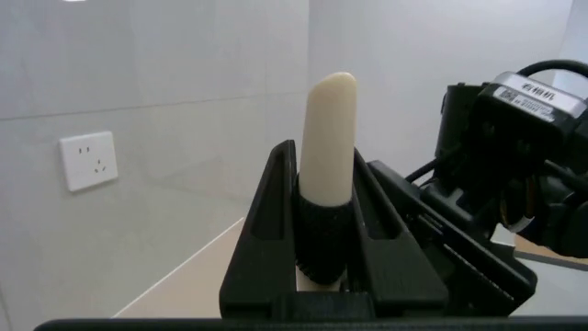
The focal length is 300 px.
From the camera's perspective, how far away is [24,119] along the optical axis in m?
0.44

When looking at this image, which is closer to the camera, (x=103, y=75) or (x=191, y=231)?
(x=103, y=75)

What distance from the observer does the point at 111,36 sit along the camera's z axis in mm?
536

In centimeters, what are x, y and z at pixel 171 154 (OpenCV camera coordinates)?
(-29.7, -3.4, 73.1)

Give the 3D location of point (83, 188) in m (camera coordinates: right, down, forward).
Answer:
(-0.373, 0.034, 0.530)

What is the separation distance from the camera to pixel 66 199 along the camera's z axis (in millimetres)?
505

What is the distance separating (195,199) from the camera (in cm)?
83.4

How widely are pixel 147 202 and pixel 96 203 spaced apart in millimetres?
123

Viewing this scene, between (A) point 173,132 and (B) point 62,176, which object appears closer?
(B) point 62,176

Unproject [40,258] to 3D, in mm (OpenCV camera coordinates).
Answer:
(-401, 143, 474)

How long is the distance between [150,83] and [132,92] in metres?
0.05

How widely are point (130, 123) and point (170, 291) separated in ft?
1.27

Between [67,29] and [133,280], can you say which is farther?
[133,280]

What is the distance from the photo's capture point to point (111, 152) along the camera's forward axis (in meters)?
0.58

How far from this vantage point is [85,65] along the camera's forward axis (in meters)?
0.51

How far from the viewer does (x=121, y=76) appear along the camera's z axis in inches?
22.68

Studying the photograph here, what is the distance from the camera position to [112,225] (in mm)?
593

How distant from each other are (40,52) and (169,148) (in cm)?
31.4

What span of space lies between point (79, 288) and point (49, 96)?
33.8cm

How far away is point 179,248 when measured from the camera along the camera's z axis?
2.604 ft

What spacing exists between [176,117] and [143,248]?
1.035 feet
